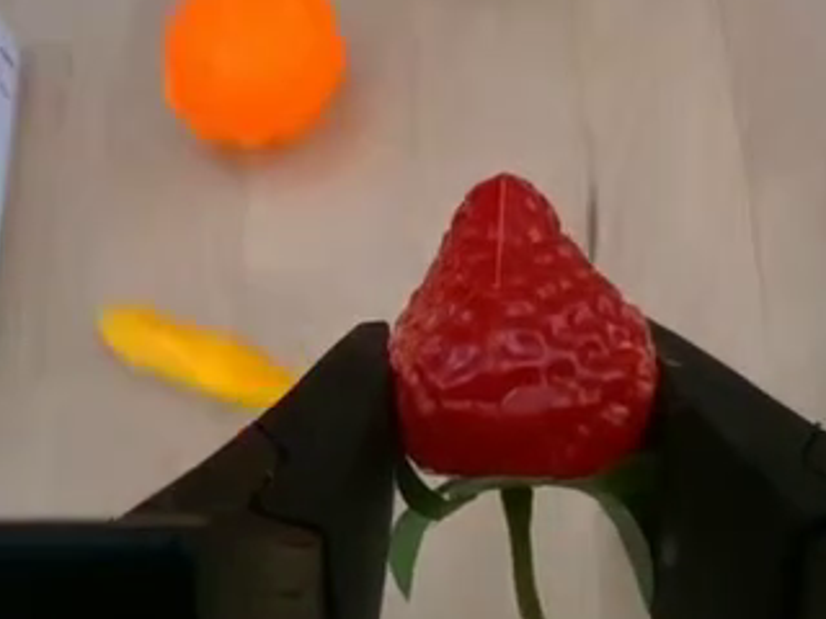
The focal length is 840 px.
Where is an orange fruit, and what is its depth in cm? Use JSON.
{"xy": [256, 47], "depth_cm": 22.1}
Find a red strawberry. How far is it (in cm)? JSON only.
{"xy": [520, 339], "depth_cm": 8.2}
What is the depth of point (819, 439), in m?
0.072
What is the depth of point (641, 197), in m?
0.230
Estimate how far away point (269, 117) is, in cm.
22.9
